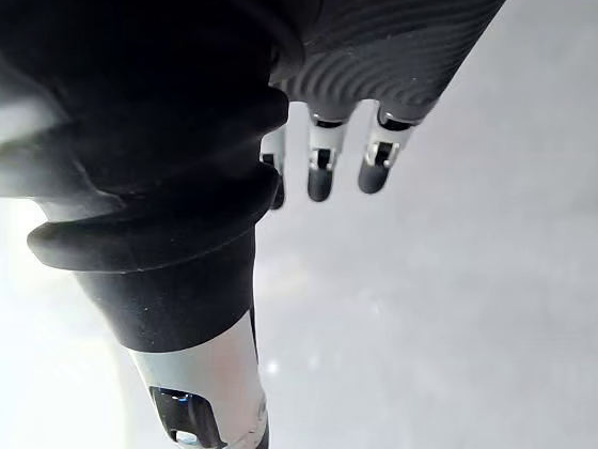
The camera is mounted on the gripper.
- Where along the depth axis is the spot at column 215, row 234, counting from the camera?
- Depth: 0.06 metres.
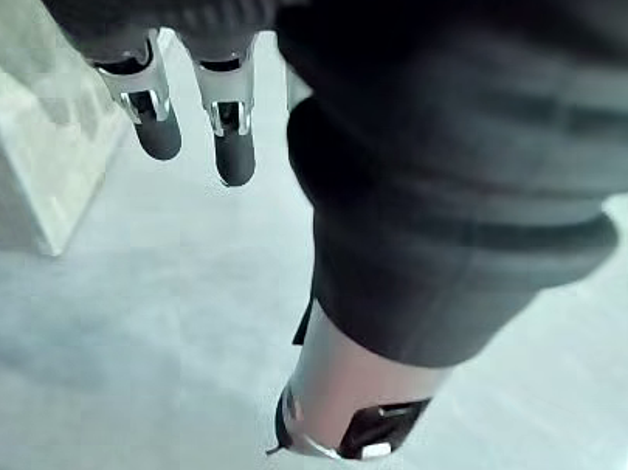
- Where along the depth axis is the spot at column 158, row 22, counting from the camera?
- Depth: 0.08 metres.
